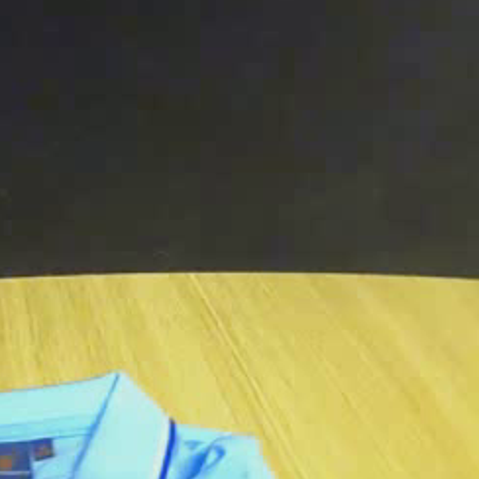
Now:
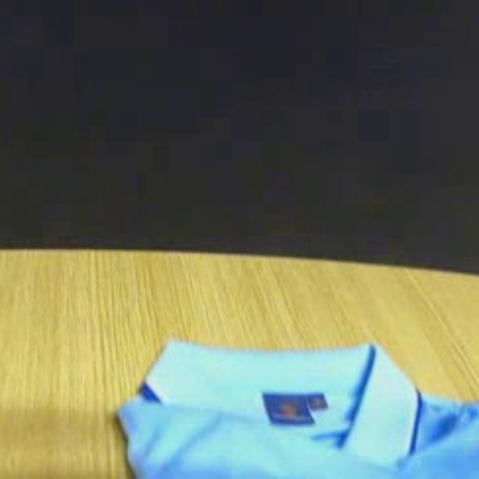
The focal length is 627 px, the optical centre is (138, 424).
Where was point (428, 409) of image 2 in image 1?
[182, 444]
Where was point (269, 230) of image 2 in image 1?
[9, 247]
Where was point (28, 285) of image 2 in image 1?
out of view
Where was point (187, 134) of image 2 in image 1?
out of view
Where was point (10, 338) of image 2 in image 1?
out of view
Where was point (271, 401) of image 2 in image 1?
out of view
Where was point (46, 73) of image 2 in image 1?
out of view
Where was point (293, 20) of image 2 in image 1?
out of view
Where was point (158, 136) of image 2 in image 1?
out of view
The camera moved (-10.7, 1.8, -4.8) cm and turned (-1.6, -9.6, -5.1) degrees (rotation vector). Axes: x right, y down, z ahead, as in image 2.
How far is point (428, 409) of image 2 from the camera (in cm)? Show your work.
Match in image 1: (182, 444)
Lens distortion: too large to triangulate
Depth by eye ≈ 35.4 cm
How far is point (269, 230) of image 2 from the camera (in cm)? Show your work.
Match in image 1: (9, 247)
Lens distortion: too large to triangulate
Depth by eye ≈ 45.3 cm
